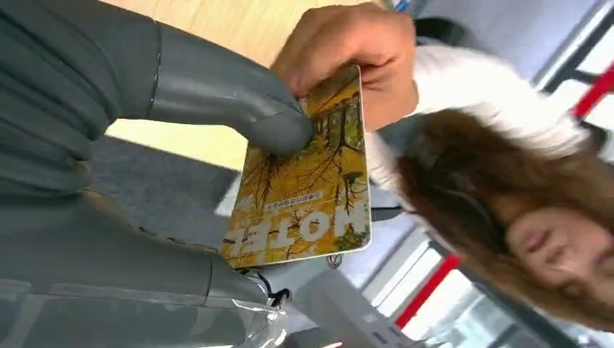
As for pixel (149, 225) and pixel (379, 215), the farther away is pixel (149, 225).
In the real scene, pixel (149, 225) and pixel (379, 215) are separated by 3.4 ft, point to point.
